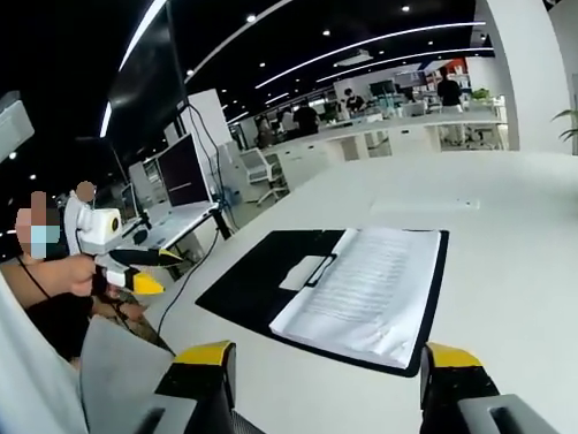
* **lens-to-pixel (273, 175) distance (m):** 3.5
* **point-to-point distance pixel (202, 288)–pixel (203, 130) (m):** 4.4
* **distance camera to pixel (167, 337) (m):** 0.4
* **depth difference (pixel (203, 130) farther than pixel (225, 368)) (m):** 4.1
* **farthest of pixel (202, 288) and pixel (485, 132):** pixel (485, 132)
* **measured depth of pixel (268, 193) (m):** 3.6
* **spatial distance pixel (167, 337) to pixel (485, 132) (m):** 4.5
